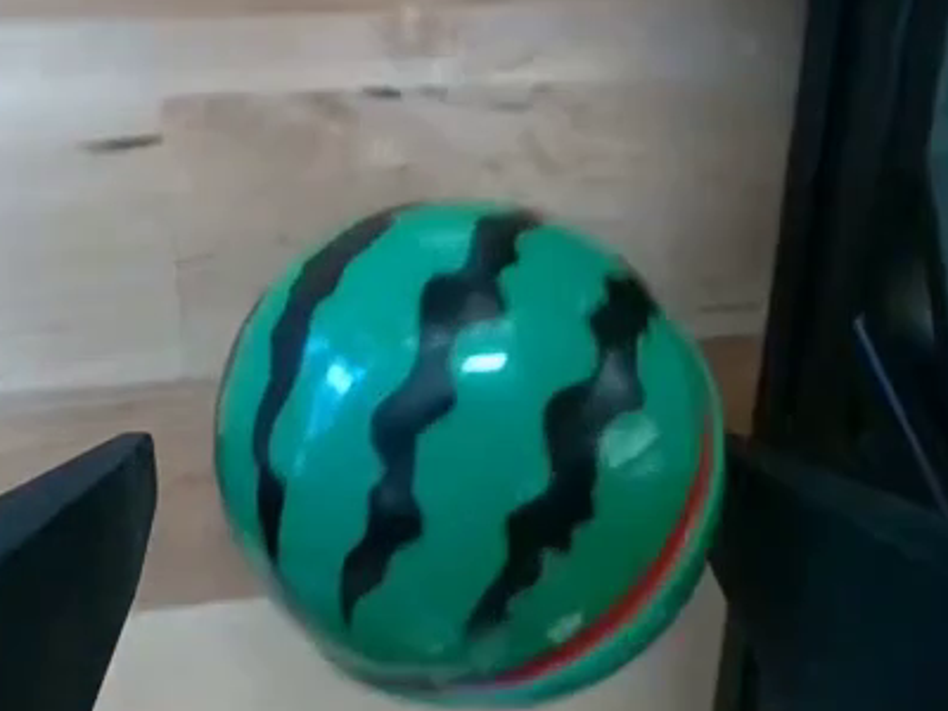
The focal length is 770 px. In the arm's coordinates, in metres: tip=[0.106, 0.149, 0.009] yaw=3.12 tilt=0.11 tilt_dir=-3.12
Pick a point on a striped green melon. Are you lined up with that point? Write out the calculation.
Striped green melon: pixel (472, 449)
Where the gripper would land: (435, 463)
Gap right in the picture ≈ -0.003 m
Gap up in the picture ≈ 0.020 m
Picture right, in the arm's axes = (cos(yaw), sin(yaw)) = (cos(3.12), sin(3.12)) = (-1.000, 0.022)
Picture up, in the arm's axes = (-sin(yaw), cos(yaw)) = (-0.022, -1.000)
Move = gap right × picture right + gap up × picture up = -0.003 × (-1.000, 0.022) + 0.020 × (-0.022, -1.000) = (0.003, -0.020) m
New position = tip + move = (0.106, 0.149) + (0.003, -0.020) = (0.109, 0.129) m
Length of the move = √(0.003² + (-0.020)²) = 0.02022 m
Lined up (within 0.02 m)? 0.02022 ≥ 0.02, so no
